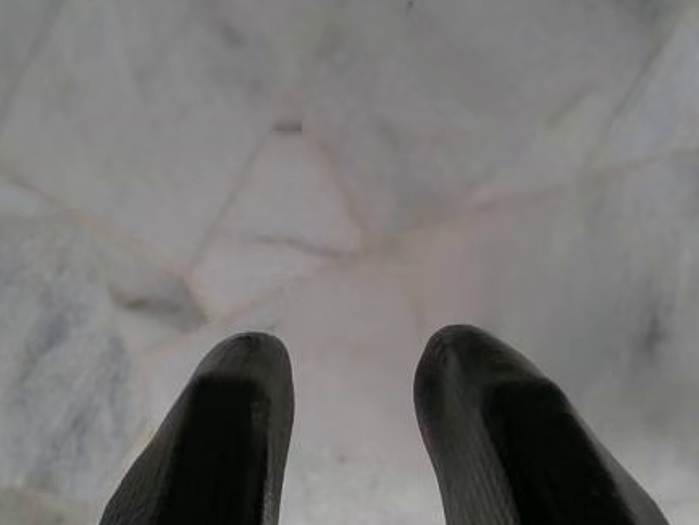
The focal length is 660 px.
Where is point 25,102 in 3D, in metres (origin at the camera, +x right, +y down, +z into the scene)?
(-0.419, -0.206, 0.836)

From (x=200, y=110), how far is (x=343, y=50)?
0.182 meters

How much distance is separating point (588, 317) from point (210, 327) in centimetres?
40.4

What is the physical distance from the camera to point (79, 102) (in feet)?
2.709

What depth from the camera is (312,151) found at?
0.749 m

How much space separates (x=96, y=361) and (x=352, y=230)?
34.6 cm

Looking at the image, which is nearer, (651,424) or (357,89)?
(651,424)

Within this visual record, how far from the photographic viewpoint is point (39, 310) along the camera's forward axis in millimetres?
794

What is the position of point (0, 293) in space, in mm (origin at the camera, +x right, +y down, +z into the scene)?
(-445, 38, 809)

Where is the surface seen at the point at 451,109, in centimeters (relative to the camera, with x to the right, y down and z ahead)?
(10.7, -16.3, 72.6)

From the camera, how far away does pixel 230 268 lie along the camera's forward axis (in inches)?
29.42

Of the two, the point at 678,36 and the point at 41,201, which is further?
the point at 41,201

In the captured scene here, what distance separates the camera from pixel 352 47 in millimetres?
764

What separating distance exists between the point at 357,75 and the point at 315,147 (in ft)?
0.307

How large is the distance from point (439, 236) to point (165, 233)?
0.320 meters

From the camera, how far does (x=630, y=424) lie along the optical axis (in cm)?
65.4

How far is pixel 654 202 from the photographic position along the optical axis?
2.223 ft

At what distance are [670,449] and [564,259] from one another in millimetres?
211

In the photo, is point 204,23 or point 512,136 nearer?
point 512,136

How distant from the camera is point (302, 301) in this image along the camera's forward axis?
725 millimetres

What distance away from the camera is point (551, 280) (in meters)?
0.685
